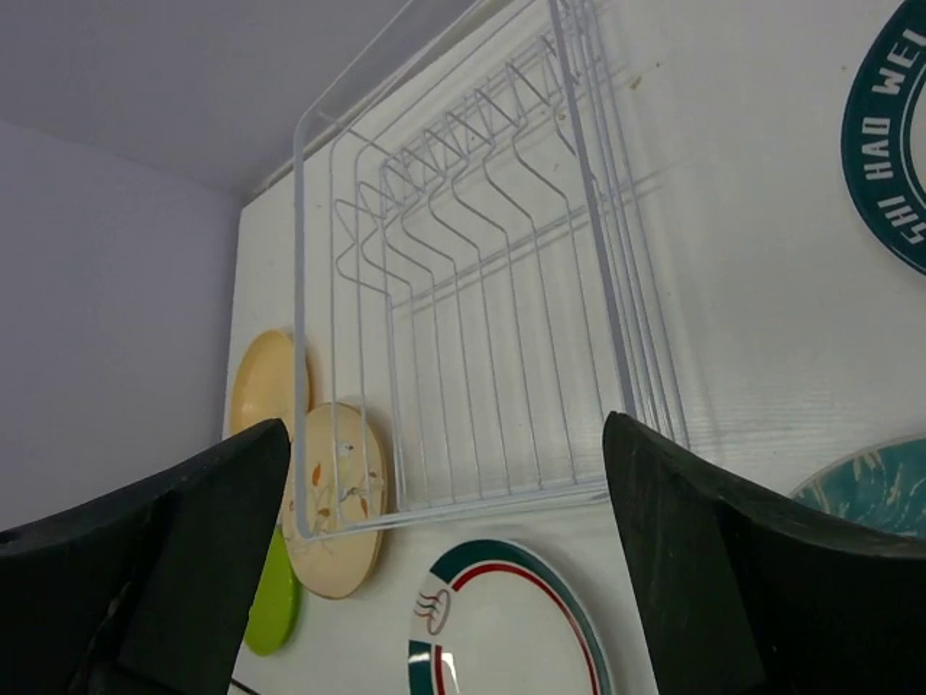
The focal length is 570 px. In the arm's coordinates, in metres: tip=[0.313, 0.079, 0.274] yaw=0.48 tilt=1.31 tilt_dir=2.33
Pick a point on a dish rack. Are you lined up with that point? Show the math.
Dish rack: pixel (489, 314)
Going straight down, the gripper lands at: (784, 479)
Offset right in the picture ~ -0.208 m
Offset up in the picture ~ 0.155 m
Picture right, in the arm's axes = (cos(yaw), sin(yaw)) = (cos(0.48), sin(0.48)) = (0.887, 0.462)
Picture up, in the arm's axes = (-sin(yaw), cos(yaw)) = (-0.462, 0.887)
Move = offset right * picture right + offset up * picture up = -0.208 * (0.887, 0.462) + 0.155 * (-0.462, 0.887) = (-0.256, 0.041) m
New position = tip + move = (0.313, 0.079) + (-0.256, 0.041) = (0.057, 0.120) m
Distance to move = sqrt((-0.256)**2 + 0.041**2) = 0.259 m
Lined up (within 0.02 m)? 0.259 >= 0.02, so no
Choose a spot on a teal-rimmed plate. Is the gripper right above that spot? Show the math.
Teal-rimmed plate: pixel (499, 623)
Going straight down, the gripper lands at: (784, 479)
Offset right in the picture ~ -0.217 m
Offset up in the picture ~ -0.089 m
Picture right, in the arm's axes = (cos(yaw), sin(yaw)) = (cos(0.48), sin(0.48)) = (0.887, 0.462)
Picture up, in the arm's axes = (-sin(yaw), cos(yaw)) = (-0.462, 0.887)
Move = offset right * picture right + offset up * picture up = -0.217 * (0.887, 0.462) + (-0.089) * (-0.462, 0.887) = (-0.151, -0.179) m
New position = tip + move = (0.313, 0.079) + (-0.151, -0.179) = (0.162, -0.100) m
Distance to move = sqrt((-0.151)**2 + (-0.179)**2) = 0.234 m
Lined up (within 0.02 m)? 0.234 >= 0.02, so no
